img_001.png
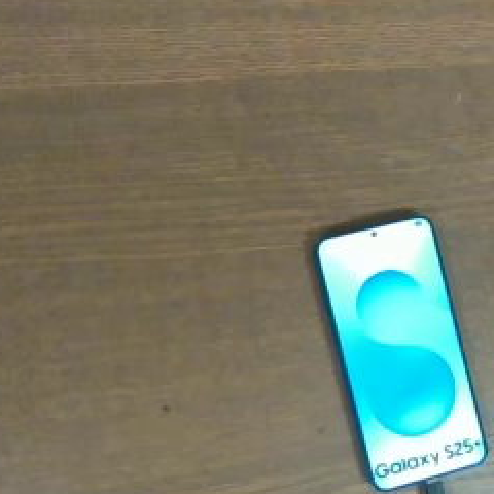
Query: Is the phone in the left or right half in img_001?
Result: right
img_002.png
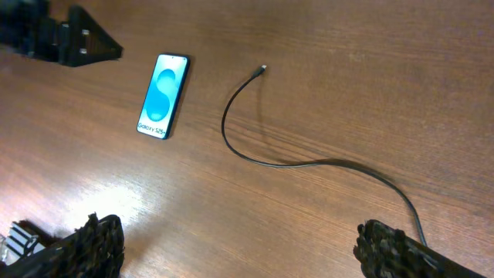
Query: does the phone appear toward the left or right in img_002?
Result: left
